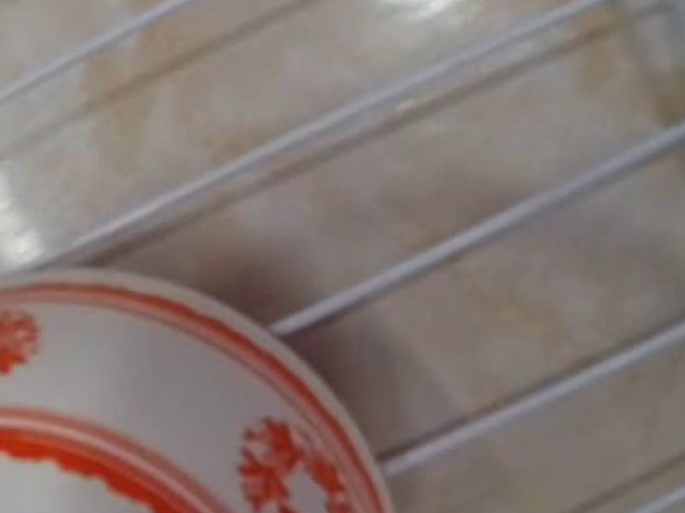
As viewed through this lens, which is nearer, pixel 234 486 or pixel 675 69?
pixel 234 486

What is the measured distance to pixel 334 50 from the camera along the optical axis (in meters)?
0.172

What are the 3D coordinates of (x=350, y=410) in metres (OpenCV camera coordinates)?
(0.002, 0.031, 0.179)

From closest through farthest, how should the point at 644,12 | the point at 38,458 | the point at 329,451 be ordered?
the point at 38,458, the point at 329,451, the point at 644,12

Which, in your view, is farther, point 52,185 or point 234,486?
point 52,185

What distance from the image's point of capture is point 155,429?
0.117 metres

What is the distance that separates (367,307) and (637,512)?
73 millimetres

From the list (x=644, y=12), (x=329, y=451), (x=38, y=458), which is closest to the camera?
(x=38, y=458)

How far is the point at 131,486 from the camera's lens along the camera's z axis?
0.364ft

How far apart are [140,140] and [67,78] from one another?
0.067ft

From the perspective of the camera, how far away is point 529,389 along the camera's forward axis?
178 mm

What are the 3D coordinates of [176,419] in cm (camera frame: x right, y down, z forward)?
(-2.3, 2.3, 12.0)

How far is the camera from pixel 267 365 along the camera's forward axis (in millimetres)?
138

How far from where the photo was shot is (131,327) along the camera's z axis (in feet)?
0.427

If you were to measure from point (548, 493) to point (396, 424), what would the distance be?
36 millimetres

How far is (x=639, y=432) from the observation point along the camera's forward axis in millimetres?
178

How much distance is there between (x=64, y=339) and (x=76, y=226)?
0.056 meters

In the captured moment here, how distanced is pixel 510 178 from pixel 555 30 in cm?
3.1

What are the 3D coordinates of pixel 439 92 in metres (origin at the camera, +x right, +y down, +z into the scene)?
(0.019, -0.033, 0.173)

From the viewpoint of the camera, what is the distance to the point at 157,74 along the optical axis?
0.173 meters

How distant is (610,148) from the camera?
173 millimetres

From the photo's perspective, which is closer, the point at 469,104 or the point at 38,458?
the point at 38,458
